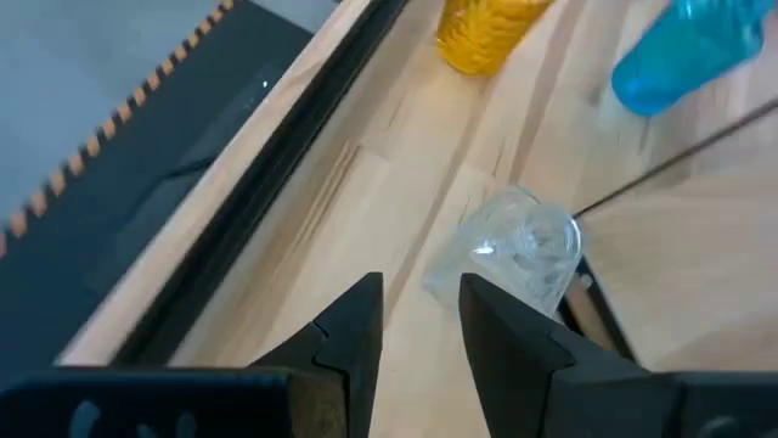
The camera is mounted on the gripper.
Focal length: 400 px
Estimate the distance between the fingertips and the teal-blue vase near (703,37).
30.0cm
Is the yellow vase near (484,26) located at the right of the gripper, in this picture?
yes
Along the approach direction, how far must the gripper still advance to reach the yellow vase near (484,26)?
20.3cm
